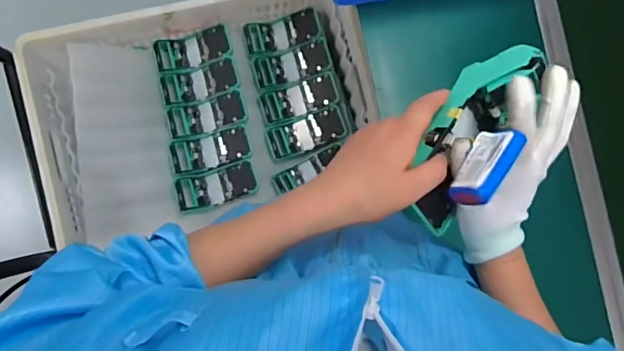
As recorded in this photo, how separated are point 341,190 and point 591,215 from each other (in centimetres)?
60.9

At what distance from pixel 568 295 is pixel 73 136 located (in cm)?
99.2

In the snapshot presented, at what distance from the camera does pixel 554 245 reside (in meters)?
0.838

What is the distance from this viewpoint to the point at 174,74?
104.6 cm

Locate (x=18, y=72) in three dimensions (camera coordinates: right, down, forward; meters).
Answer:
(-0.561, -0.197, 0.900)

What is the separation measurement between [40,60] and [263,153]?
49.1 cm

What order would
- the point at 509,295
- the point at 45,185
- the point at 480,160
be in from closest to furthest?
the point at 480,160
the point at 509,295
the point at 45,185

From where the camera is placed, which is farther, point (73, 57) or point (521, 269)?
point (73, 57)

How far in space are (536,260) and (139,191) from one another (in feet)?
2.781

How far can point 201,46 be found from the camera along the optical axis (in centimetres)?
106.7

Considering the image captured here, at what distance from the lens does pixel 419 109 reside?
388 mm

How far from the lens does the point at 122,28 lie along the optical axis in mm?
979

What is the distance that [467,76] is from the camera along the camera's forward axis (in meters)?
0.424

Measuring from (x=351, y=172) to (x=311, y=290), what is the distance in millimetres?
133

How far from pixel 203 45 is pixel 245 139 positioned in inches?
9.58

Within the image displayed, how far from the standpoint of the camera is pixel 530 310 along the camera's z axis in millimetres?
424

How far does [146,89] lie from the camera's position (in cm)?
106.3

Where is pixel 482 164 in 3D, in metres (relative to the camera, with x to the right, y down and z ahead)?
(0.130, -0.008, 0.358)

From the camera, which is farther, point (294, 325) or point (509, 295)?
point (509, 295)

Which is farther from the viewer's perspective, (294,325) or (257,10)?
(257,10)

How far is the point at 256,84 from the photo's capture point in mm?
1064

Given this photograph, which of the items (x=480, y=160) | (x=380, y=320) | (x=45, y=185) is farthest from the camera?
(x=45, y=185)

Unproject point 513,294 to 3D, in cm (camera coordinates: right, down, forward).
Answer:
(18.3, 10.7, 42.6)
